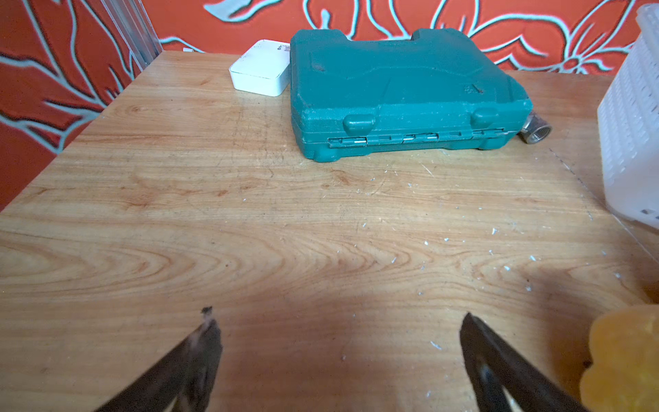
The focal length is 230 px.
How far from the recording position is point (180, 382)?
0.245ft

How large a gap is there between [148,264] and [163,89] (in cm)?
25.1

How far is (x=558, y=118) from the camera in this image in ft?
1.004

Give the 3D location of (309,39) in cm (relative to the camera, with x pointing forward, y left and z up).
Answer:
(28.9, 2.9, 18.8)

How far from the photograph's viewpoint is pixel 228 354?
0.141 metres

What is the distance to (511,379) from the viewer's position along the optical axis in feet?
0.209

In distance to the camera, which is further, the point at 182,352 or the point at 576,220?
the point at 576,220

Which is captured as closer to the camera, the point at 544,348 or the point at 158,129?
the point at 544,348

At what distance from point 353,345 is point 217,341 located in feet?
0.283

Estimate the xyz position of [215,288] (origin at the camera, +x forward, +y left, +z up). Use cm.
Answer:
(16.4, 8.4, -5.9)

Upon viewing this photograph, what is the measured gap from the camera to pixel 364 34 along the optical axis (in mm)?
377

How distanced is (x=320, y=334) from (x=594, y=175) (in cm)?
32.0

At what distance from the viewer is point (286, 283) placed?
0.551 feet

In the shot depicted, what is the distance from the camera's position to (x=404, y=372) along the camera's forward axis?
140 millimetres

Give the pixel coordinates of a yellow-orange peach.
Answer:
(623, 359)

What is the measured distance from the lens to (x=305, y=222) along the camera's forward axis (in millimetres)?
198

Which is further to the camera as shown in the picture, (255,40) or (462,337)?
(255,40)

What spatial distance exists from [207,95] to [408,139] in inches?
10.44

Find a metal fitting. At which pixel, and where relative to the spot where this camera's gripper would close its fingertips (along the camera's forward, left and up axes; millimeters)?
[534, 130], offset (163, -226, 123)
